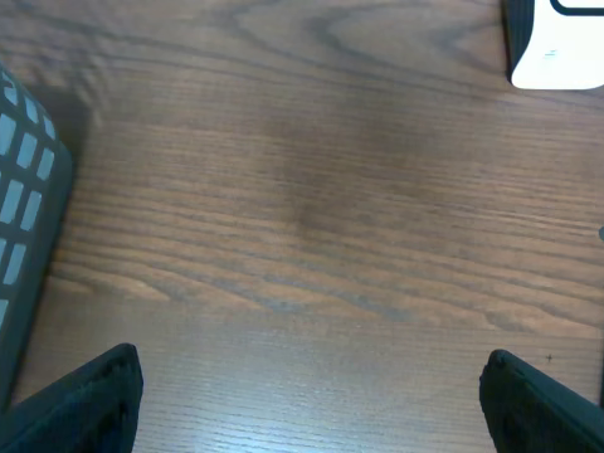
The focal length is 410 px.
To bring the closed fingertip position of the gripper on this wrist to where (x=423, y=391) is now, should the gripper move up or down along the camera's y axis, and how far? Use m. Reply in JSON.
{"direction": "down", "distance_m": 0.087}

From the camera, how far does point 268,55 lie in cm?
36.1

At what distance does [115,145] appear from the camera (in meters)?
0.34

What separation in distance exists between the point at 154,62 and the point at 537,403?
1.249ft

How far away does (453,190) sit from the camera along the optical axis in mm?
328

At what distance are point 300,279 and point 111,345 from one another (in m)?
0.15

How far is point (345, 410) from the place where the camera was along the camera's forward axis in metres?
0.29

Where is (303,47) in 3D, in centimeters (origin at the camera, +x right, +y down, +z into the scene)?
(0.2, -15.9, 36.2)

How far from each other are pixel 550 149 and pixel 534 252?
9.1 centimetres

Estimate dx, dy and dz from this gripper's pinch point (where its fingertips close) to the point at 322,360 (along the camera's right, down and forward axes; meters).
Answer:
(0.013, 0.065, 0.206)

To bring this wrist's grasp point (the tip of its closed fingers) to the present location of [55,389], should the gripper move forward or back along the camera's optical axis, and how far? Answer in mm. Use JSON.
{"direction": "back", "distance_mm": 23}

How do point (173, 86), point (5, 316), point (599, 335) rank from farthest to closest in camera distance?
point (173, 86), point (599, 335), point (5, 316)

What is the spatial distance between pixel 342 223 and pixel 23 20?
34.2 centimetres

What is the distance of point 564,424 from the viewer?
0.06 metres

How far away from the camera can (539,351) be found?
0.977 feet

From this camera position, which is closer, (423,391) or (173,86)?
(423,391)

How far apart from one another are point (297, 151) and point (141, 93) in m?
0.14

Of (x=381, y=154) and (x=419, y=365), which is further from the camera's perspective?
(x=381, y=154)

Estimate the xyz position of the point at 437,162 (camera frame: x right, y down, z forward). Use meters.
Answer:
(0.112, -0.053, 0.334)

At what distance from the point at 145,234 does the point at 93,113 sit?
0.387 feet

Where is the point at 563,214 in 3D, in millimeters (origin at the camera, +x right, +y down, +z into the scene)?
(211, -10, 321)

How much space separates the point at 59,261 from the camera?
0.32 metres

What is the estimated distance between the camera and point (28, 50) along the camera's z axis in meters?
0.37

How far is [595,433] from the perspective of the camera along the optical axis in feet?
0.19

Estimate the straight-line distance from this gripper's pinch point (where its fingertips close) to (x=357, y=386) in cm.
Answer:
22.1

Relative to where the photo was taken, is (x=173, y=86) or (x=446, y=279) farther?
(x=173, y=86)

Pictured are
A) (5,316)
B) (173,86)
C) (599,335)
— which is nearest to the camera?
(5,316)
